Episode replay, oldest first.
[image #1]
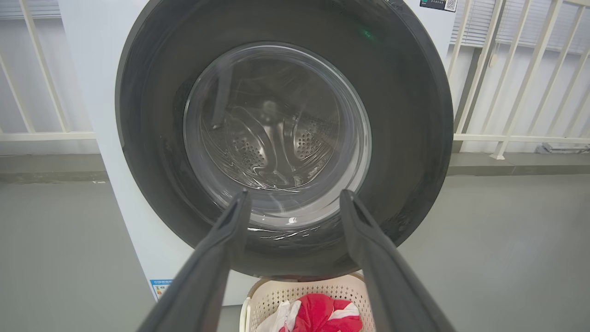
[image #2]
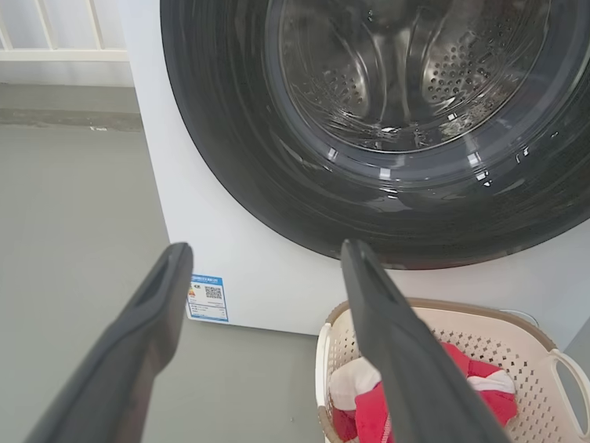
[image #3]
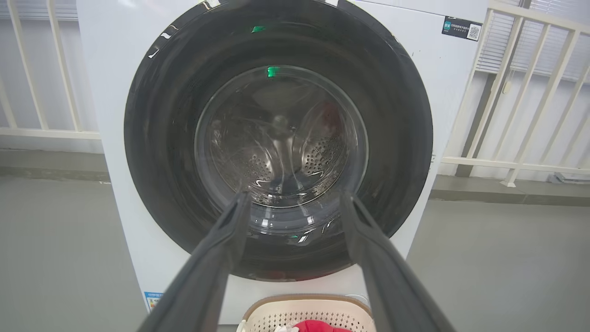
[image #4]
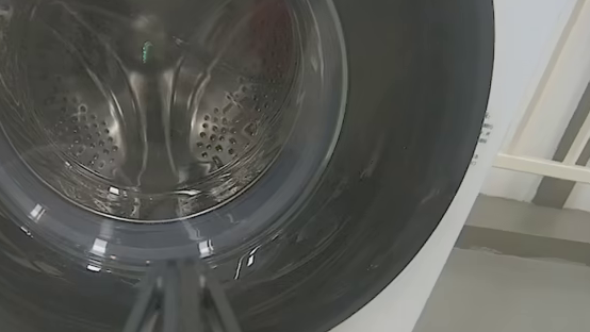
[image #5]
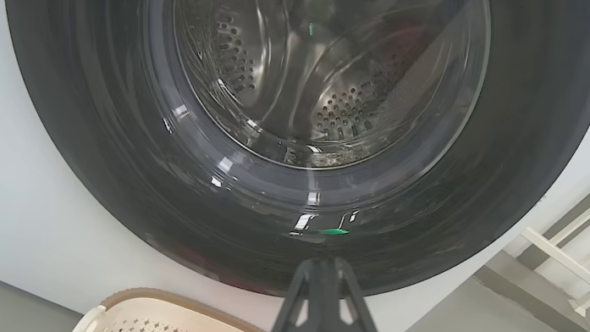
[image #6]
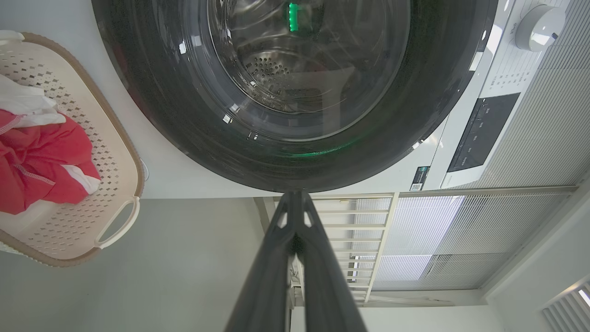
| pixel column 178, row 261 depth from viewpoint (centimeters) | 75.8 |
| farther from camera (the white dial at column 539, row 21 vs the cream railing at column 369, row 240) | cream railing |
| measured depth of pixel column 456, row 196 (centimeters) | 145.4 |
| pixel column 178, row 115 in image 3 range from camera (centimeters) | 32.9 |
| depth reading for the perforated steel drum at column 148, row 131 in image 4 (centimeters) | 42.2 |
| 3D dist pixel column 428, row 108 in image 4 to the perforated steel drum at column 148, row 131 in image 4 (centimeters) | 21.4 |
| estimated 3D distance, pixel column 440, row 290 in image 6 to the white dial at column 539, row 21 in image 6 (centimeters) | 280.6 |
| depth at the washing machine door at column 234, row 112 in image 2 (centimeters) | 37.7 |
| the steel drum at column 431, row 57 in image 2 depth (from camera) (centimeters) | 37.5 |
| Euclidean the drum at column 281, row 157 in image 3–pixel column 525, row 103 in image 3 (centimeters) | 146.0 |
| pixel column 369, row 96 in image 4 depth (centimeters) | 39.3 |
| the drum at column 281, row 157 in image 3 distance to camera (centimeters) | 42.0 |
